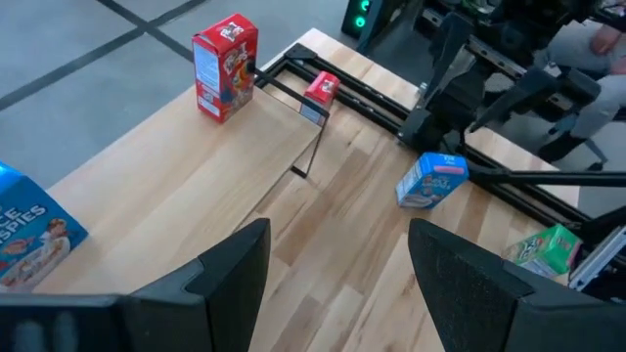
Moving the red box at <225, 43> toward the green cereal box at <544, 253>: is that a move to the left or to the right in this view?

Right.

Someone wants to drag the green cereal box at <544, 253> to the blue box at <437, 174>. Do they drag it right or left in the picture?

Left.

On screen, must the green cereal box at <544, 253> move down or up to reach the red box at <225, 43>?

Up.

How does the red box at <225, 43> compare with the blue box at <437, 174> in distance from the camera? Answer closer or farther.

Closer.

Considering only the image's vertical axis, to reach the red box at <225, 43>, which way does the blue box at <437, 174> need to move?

Up.

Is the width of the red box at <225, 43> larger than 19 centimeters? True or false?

False.

